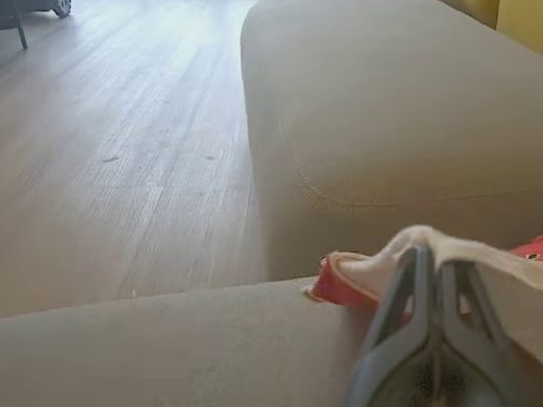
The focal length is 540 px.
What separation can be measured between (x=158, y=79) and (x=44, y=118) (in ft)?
1.251

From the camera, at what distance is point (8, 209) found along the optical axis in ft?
4.150

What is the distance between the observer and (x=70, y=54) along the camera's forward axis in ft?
7.209

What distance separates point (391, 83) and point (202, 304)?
0.484 metres

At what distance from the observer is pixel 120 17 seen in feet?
8.725

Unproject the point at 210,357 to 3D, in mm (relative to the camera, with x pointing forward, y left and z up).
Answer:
(331, 33, -88)

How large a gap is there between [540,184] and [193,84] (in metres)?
1.494

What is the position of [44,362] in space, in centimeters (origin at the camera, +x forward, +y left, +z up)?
(36.0, 12.7, -9.2)

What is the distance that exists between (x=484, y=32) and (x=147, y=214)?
0.778 metres

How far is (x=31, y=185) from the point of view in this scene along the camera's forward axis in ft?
4.430

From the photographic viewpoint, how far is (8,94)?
186.4 centimetres

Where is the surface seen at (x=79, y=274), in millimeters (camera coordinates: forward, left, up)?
(1051, 317, -121)

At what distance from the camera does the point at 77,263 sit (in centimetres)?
108.0

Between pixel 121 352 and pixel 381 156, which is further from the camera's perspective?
pixel 381 156

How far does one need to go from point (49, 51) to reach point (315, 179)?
1953 millimetres

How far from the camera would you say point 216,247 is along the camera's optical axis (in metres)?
1.076

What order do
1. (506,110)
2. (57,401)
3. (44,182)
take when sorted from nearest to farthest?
(57,401) < (506,110) < (44,182)

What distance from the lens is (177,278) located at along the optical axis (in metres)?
1.010

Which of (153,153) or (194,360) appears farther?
(153,153)

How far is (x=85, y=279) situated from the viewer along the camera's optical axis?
103.8cm

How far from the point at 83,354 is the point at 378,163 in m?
0.324

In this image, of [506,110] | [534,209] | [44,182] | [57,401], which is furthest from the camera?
[44,182]

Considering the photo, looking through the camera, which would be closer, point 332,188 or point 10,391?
point 10,391
